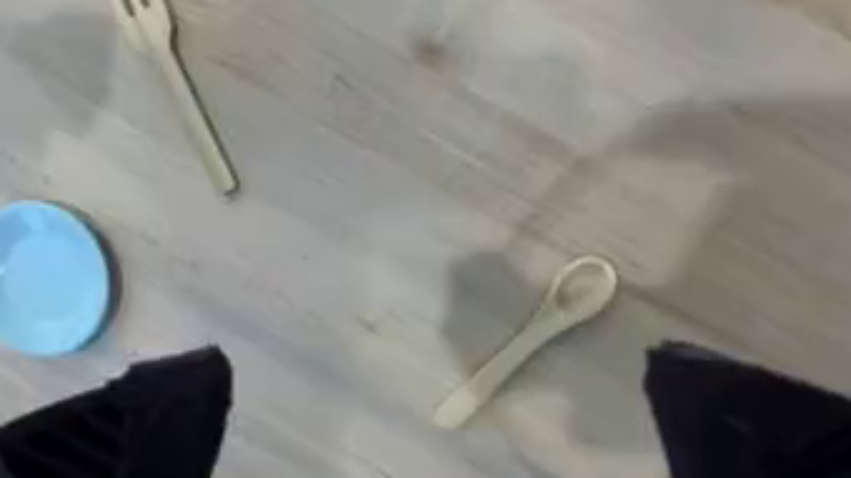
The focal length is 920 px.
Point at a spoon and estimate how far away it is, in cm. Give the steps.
Pixel: (584, 286)
Edge pixels: (445, 426), (608, 263)
Apparent size = √((608 − 445)² + (426 − 263)²) = 231 px
Real size ≈ 10.9 cm
Depth = focal length × real size ÷ apparent size = 920 × 10.9 ÷ 231 = 43.4 cm
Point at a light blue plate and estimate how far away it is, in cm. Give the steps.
Pixel: (38, 261)
Edge pixels: (38, 203), (38, 354)
Apparent size = 354 − 203 = 151 px
Real size ≈ 7.7 cm
Depth = focal length × real size ÷ apparent size = 920 × 7.7 ÷ 151 = 46.9 cm
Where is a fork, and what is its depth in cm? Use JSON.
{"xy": [138, 3], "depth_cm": 43.5}
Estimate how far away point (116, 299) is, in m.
0.466
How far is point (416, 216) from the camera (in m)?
0.427
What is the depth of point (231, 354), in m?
0.459
